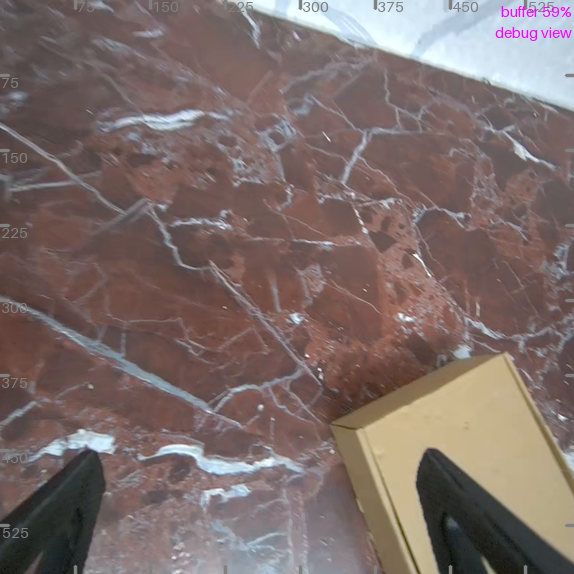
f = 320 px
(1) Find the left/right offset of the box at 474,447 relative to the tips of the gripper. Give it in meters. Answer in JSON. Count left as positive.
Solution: {"left_m": -0.162}
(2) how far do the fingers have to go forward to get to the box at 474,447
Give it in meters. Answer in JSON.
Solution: {"estimate_m": 0.102}
